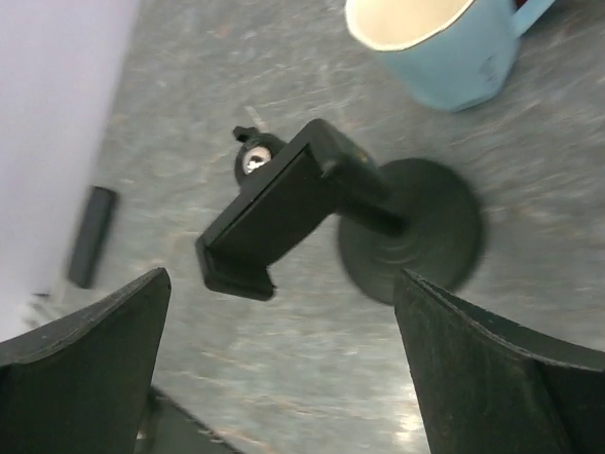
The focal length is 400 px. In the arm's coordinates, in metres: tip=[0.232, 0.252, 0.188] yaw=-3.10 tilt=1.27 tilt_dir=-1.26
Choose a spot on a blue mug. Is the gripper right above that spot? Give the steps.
Blue mug: at (446, 32)
Going straight down, the gripper lands at: (446, 309)
Error right in the image ≈ 0.054 m
Error up in the image ≈ 0.127 m
Image right, in the arm's axes = (cos(yaw), sin(yaw)) = (cos(-3.10), sin(-3.10)) = (-0.999, -0.042)
Image up, in the arm's axes = (-sin(yaw), cos(yaw)) = (0.042, -0.999)
Move = error right × image right + error up × image up = 0.054 × (-0.999, -0.042) + 0.127 × (0.042, -0.999) = (-0.049, -0.129) m
Goal = tip + move = (0.232, 0.252) + (-0.049, -0.129) = (0.183, 0.123) m
Length of the move = √((-0.049)² + (-0.129)²) = 0.138 m
Lined up (within 0.02 m)? 0.138 ≥ 0.02, so no
